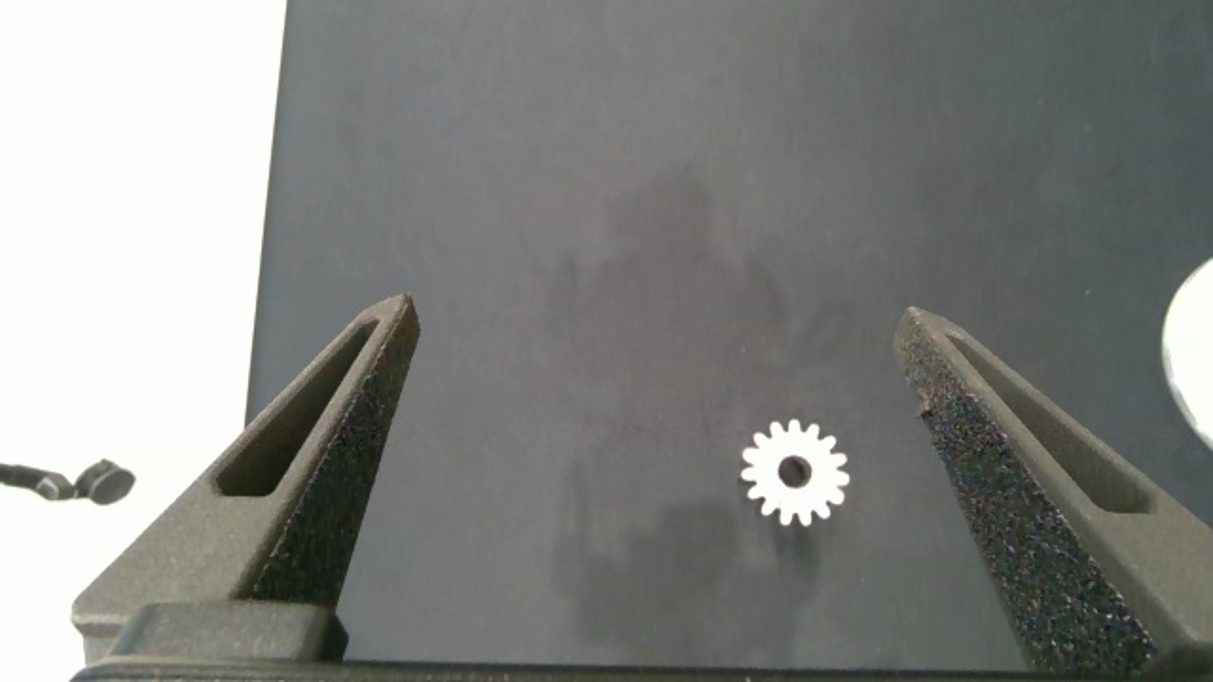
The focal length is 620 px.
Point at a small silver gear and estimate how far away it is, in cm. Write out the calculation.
Pixel: (798, 476)
Endpoints: (755, 437), (829, 502)
Span in pixels = √((829 - 755)² + (502 - 437)²) = 98 px
Actual span ≈ 4.6 cm
Depth = focal length × actual span / span in pixels = 620 × 4.6 / 98 = 29.1 cm
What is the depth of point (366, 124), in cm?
41.7
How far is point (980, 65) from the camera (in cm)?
37.4
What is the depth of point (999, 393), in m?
0.104
